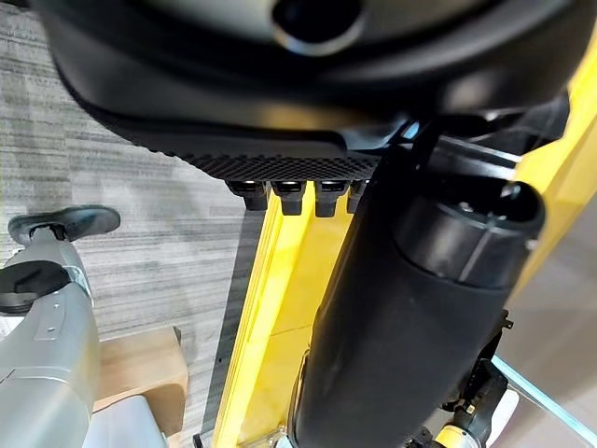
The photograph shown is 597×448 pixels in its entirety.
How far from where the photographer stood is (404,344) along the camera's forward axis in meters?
0.06

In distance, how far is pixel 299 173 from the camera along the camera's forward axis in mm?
87

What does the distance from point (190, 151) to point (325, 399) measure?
75 millimetres

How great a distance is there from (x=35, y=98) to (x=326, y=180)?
2.082ft

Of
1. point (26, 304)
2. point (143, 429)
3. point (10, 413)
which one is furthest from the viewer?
point (143, 429)

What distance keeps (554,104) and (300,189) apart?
0.11m

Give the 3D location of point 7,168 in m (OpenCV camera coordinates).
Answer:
(-0.541, -0.118, 0.493)

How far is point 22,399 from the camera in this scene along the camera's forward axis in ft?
0.73

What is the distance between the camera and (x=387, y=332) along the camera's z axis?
6.4 centimetres

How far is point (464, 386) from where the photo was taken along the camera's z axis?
1.281 ft

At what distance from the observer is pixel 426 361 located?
2.56 inches

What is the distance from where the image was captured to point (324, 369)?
79 millimetres

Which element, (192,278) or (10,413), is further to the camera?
(192,278)

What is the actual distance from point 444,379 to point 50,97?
2.256 feet

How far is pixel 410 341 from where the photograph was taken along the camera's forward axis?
6.3 cm

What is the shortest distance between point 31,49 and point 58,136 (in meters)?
0.14

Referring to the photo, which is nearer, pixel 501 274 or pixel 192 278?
pixel 501 274

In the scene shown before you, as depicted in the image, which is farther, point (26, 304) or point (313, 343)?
point (26, 304)

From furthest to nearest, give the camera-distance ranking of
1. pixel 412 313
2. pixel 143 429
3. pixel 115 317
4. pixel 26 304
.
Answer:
pixel 115 317 > pixel 143 429 > pixel 26 304 > pixel 412 313

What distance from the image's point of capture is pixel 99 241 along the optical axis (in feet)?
2.11

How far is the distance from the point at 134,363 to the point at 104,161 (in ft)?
1.59

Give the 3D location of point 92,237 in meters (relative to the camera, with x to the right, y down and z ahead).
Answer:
(-0.489, 0.005, 0.630)

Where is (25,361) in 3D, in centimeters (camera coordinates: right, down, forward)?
(-26.6, 11.7, 25.7)
